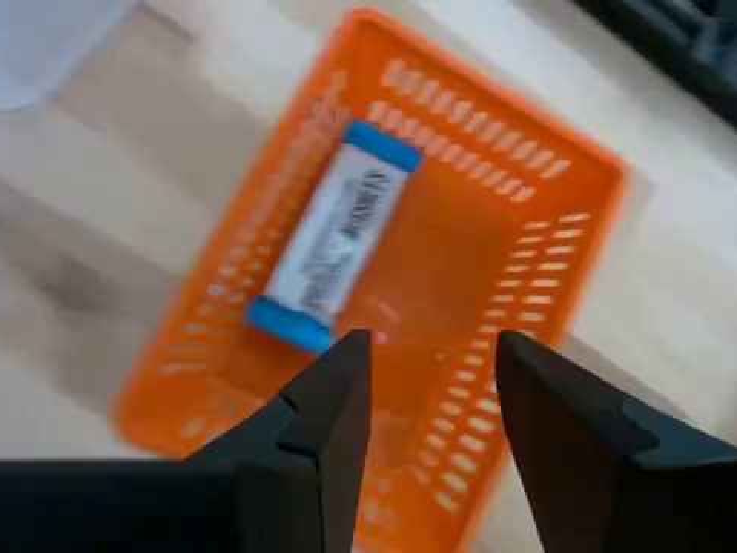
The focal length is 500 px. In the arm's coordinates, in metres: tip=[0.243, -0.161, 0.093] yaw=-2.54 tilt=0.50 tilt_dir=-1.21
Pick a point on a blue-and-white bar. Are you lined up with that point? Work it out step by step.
Blue-and-white bar: at (333, 245)
Where the gripper would land: (394, 349)
Gap right in the picture: about -0.026 m
Gap up in the picture: about 0.041 m
Picture right, in the arm's axes = (cos(yaw), sin(yaw)) = (cos(-2.54), sin(-2.54)) = (-0.824, -0.566)
Picture up, in the arm's axes = (-sin(yaw), cos(yaw)) = (0.566, -0.824)
Move = gap right * picture right + gap up * picture up = -0.026 * (-0.824, -0.566) + 0.041 * (0.566, -0.824) = (0.045, -0.019) m
Goal = tip + move = (0.243, -0.161) + (0.045, -0.019) = (0.288, -0.180) m
Distance to move = sqrt(0.045^2 + (-0.019)^2) = 0.049 m
Lined up (within 0.02 m)? 0.049 >= 0.02, so no
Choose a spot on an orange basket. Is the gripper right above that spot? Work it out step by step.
Orange basket: at (418, 263)
Where the gripper would land: (394, 349)
Gap right in the picture: about 0.010 m
Gap up in the picture: about 0.036 m
Picture right, in the arm's axes = (cos(yaw), sin(yaw)) = (cos(-2.54), sin(-2.54)) = (-0.824, -0.566)
Picture up, in the arm's axes = (-sin(yaw), cos(yaw)) = (0.566, -0.824)
Move = gap right * picture right + gap up * picture up = 0.010 * (-0.824, -0.566) + 0.036 * (0.566, -0.824) = (0.012, -0.035) m
Goal = tip + move = (0.243, -0.161) + (0.012, -0.035) = (0.255, -0.196) m
Distance to move = sqrt(0.012^2 + (-0.035)^2) = 0.037 m
Lined up (within 0.02 m)? 0.037 >= 0.02, so no
